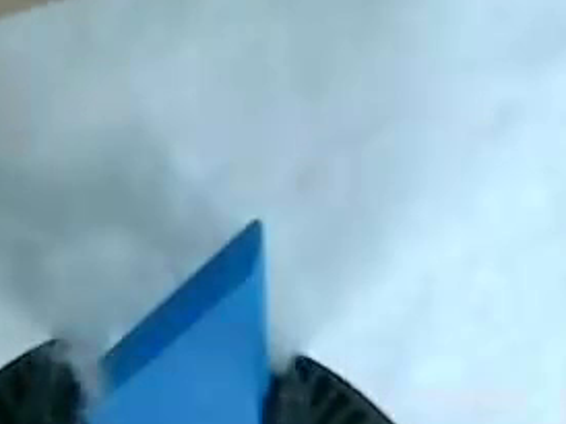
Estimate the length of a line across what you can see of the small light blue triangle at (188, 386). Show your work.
True size ≈ 2.5 cm
Edges: (84, 389), (270, 385)
Size in pixels = √((270 − 84)² + (389 − 385)²) = 186 px
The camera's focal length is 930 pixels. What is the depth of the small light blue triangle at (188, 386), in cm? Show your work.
Distance = focal length × true size ÷ size in pixels = 930 × 2.5 ÷ 186 = 12.5 cm
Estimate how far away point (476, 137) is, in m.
0.118
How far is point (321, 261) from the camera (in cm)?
12.4
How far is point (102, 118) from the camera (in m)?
0.114
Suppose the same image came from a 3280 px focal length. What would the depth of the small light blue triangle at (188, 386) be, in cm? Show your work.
Distance = focal length × true size ÷ size in pixels = 3280 × 2.5 ÷ 186 = 44.1 cm
